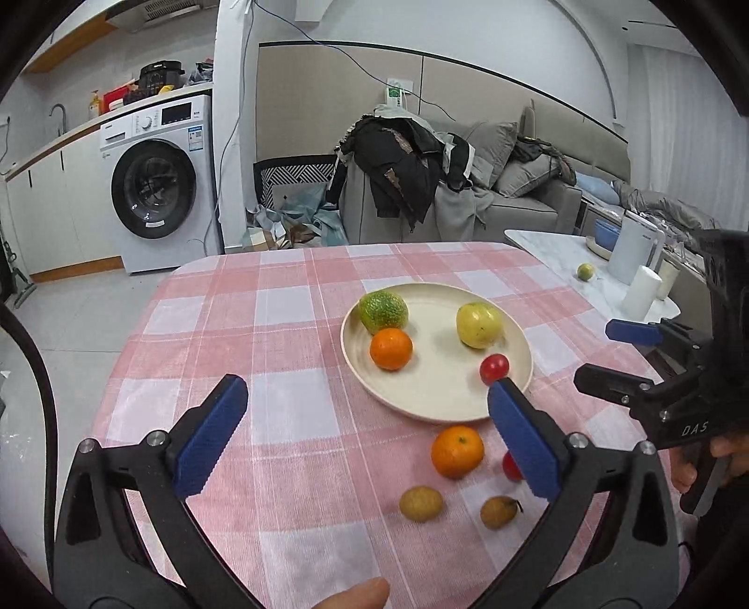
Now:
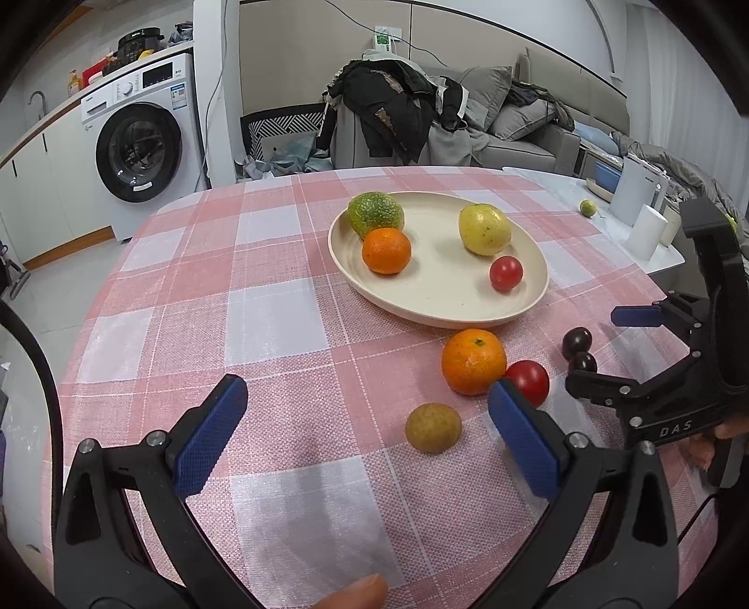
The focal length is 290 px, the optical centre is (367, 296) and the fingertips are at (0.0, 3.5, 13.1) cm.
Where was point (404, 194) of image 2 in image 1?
[409, 285]
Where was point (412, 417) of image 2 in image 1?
[405, 495]
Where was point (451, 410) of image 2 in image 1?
[436, 491]
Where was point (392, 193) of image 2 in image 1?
[398, 285]
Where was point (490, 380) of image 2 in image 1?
[469, 468]
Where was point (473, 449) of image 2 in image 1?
[452, 518]
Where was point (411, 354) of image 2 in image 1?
[407, 443]
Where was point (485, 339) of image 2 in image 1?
[468, 437]
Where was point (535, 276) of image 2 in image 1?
[521, 368]
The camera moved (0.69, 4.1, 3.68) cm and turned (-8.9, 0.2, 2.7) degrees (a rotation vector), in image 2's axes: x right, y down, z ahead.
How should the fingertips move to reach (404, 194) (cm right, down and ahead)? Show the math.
In image 1: (409, 285)
Lens distortion: too large to triangulate
Estimated depth ~ 29.1 cm
Right of the camera ~ 3.9 cm
Down from the camera ~ -10.8 cm
Offset = (right, down, depth) - fingertips = (3.9, -10.8, 29.1) - (0.0, 3.5, 13.1) = (3.9, -14.3, 16.0) cm
Is that point where the fingertips would close? no
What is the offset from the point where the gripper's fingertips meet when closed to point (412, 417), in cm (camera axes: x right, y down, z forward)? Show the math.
In image 1: (405, 495)
Lens distortion: too large to triangulate
Estimated depth ~ 12.5 cm
Right of the camera ~ 2.1 cm
Down from the camera ~ 5.6 cm
Offset = (right, down, depth) - fingertips = (2.1, 5.6, 12.5) - (0.0, 3.5, 13.1) = (2.1, 2.1, -0.6) cm
Is that point where the fingertips would close? no
